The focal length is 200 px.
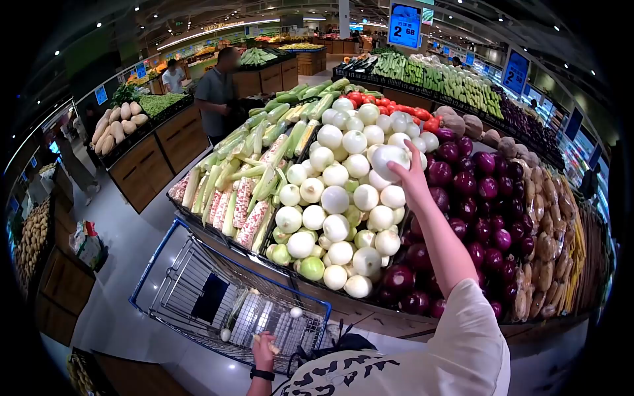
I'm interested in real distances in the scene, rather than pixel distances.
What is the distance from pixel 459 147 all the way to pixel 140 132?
292.5 centimetres

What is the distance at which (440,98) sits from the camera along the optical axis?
2.28 m

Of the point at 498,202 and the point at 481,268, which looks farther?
the point at 498,202

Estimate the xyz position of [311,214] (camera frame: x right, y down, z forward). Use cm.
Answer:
(-1.4, 7.5, 70.9)

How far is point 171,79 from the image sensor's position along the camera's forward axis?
250.5 centimetres

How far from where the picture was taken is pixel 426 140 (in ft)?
2.36

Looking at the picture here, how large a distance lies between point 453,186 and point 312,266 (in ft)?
1.87

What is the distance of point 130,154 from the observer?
5.113 feet

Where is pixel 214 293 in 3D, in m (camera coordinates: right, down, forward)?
(-0.525, 0.522, 0.867)

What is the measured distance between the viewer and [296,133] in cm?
90.4

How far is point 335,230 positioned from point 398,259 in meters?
0.25

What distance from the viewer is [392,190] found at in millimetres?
661

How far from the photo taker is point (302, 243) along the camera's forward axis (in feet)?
2.15

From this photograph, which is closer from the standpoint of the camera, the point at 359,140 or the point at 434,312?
the point at 434,312

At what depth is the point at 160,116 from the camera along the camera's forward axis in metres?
1.90

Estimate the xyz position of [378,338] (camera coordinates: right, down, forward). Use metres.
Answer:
(0.493, 1.146, 1.238)

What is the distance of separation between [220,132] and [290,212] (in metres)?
1.38

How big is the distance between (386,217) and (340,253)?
194mm

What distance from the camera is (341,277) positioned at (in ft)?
2.04

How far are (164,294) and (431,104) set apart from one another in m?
3.60
